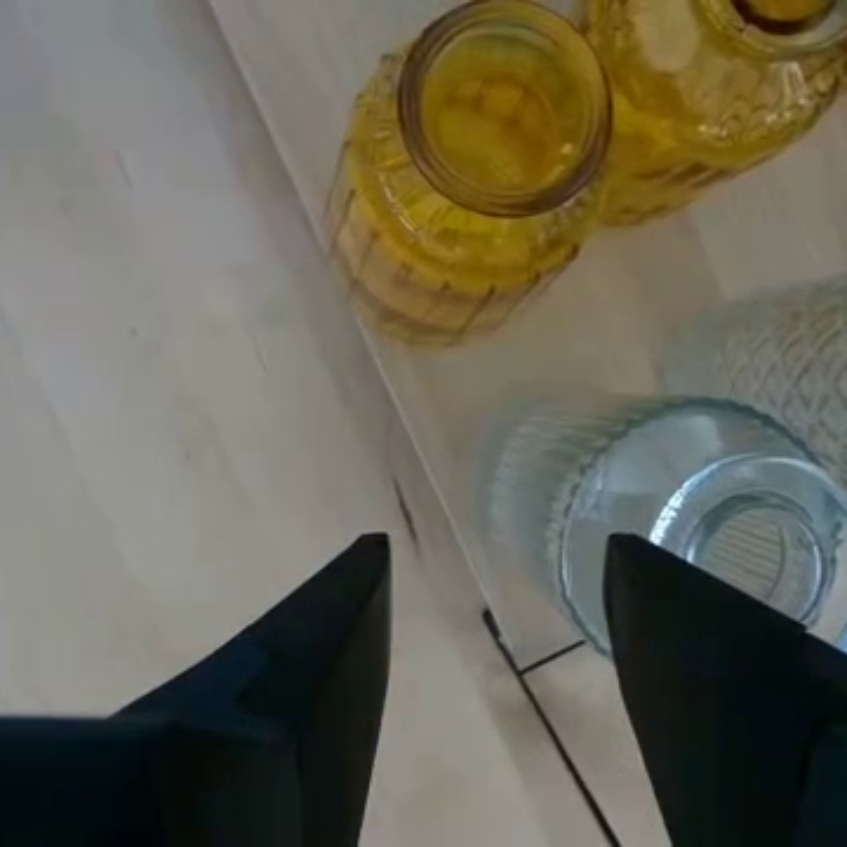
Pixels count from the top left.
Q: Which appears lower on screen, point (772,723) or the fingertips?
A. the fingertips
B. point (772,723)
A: B
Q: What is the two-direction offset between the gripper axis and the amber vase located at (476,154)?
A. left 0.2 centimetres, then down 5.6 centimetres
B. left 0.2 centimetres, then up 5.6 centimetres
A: B
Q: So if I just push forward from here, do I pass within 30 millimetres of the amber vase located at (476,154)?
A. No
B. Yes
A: A
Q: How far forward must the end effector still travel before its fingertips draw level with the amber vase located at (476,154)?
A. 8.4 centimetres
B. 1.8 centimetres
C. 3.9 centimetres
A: C
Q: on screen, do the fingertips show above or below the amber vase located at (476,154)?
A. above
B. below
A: B
